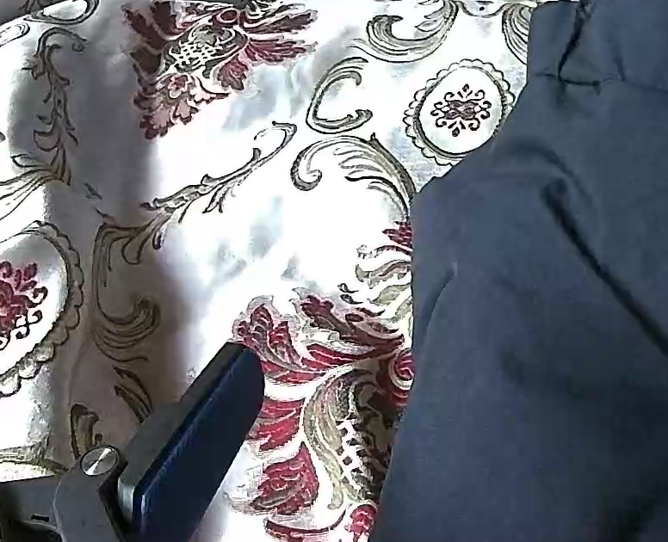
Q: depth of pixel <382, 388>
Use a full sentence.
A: The range from the camera to pixel <382, 388> is 20.8 centimeters.
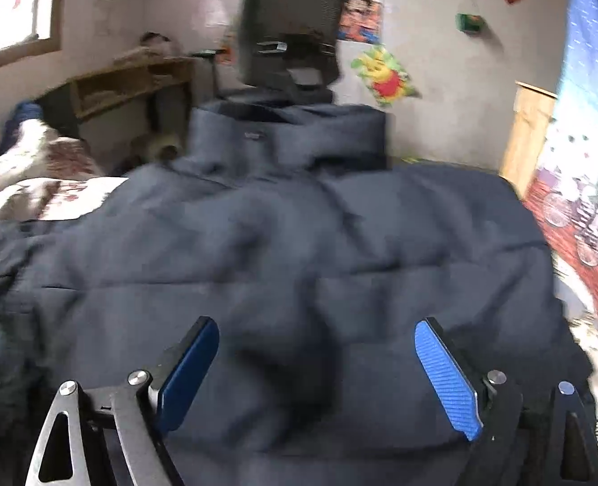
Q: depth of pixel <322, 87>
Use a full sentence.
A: The range from the camera to pixel <322, 87> is 87.8 centimeters.
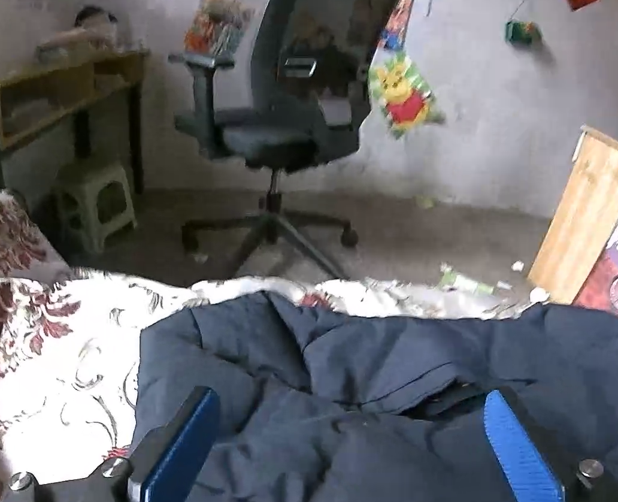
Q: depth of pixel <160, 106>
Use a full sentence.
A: The range from the camera to pixel <160, 106> is 153.9 centimeters.
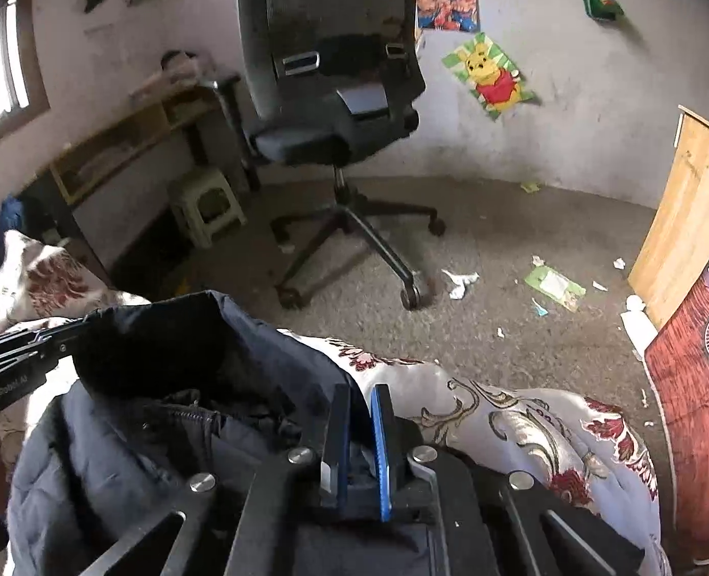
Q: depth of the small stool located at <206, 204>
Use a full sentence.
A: The range from the camera to the small stool located at <206, 204> is 125.0 centimeters.
